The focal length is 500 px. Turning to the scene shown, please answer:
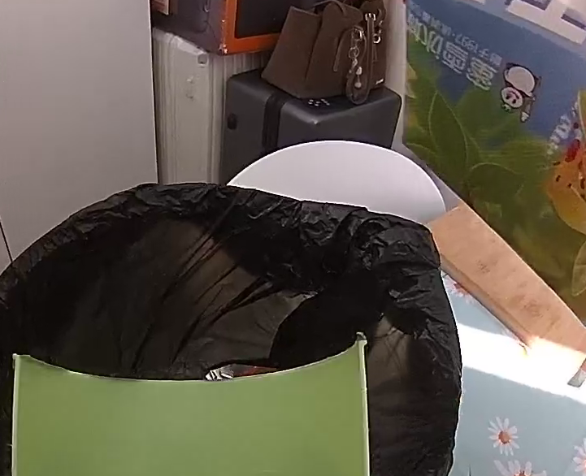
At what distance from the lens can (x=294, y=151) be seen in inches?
23.06

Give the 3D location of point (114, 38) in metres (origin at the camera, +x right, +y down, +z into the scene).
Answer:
(-0.415, -0.516, 1.131)

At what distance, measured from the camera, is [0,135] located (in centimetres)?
103.5

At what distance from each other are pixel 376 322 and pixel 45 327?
0.648 feet

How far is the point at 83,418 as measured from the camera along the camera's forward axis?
0.278 feet

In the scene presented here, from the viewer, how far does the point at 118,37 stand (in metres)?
1.136

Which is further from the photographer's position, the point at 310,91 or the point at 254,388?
the point at 310,91

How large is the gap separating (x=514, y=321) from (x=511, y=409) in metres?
0.108

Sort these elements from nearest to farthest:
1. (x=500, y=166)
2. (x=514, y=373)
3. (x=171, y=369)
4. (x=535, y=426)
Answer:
1. (x=500, y=166)
2. (x=171, y=369)
3. (x=535, y=426)
4. (x=514, y=373)

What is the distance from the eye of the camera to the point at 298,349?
1.146ft

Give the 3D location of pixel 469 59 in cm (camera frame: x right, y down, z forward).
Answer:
(5.3, -5.3, 13.5)

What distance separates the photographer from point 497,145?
0.149 m

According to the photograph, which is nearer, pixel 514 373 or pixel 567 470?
pixel 567 470

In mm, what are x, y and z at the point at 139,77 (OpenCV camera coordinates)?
(-388, -441, 1253)

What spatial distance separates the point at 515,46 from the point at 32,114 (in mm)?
1194

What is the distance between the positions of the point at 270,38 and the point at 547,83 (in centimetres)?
111.5

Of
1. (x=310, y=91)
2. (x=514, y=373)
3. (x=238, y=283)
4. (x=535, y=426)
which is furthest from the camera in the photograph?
(x=310, y=91)

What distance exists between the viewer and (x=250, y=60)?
1.190 metres

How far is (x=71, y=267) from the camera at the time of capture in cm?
27.6

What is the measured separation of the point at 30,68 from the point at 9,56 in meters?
0.065

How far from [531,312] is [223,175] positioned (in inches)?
38.63

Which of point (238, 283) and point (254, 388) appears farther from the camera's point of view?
point (238, 283)

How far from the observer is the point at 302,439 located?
0.092 meters
